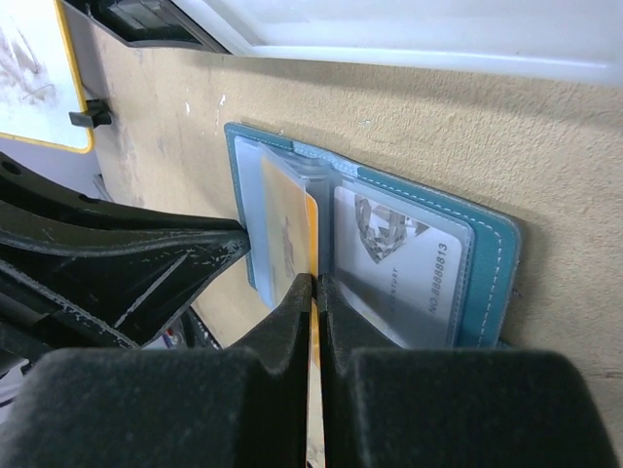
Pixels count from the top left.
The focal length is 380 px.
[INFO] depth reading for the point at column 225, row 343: 35.7 centimeters
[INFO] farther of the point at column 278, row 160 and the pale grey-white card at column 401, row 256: the point at column 278, row 160
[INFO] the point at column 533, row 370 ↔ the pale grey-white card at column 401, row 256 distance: 9.0 centimeters
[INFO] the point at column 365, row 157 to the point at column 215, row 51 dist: 6.3 centimeters
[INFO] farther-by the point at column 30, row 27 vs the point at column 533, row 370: 33.5 centimeters
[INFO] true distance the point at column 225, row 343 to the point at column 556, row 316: 30.8 centimeters
